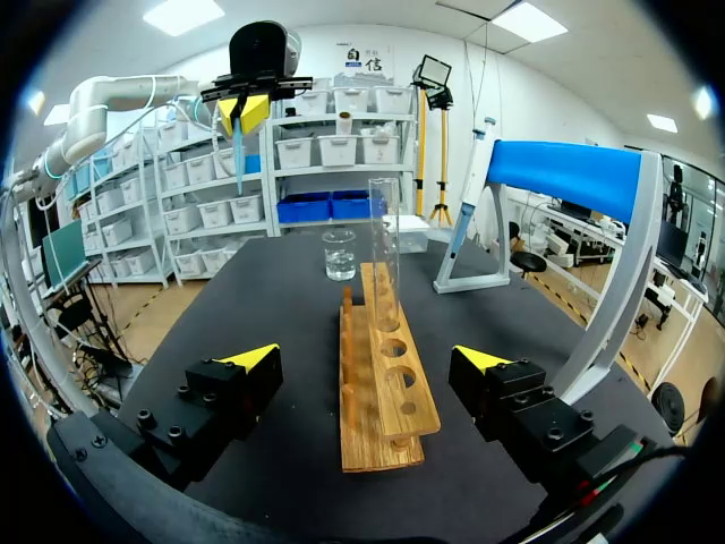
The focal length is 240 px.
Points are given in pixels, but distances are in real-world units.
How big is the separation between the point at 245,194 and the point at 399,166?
1.498 meters

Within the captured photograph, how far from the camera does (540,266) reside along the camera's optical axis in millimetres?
1426

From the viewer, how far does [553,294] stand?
1.713 meters

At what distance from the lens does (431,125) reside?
205.2cm

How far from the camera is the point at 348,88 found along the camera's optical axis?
1.472m

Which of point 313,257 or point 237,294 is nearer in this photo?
point 237,294

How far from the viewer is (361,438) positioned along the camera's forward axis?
0.168 metres

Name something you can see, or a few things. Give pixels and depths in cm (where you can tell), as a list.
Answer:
- blue stand [572, 170]
- rack [385, 375]: 15.5 cm
- pipette [238, 147]: 16.4 cm

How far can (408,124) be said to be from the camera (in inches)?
71.73

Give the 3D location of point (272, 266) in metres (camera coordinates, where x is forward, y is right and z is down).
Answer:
(0.529, -0.222, 0.003)

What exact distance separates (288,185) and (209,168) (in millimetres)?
842

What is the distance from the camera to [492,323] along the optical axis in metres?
0.323

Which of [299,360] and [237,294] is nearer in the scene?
[299,360]

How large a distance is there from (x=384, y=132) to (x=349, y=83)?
3.068 feet

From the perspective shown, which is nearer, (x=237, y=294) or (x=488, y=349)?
(x=488, y=349)

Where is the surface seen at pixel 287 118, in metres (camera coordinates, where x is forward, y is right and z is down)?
(1.489, -0.607, -1.112)

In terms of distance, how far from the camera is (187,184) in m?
1.647

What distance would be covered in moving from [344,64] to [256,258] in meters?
2.285
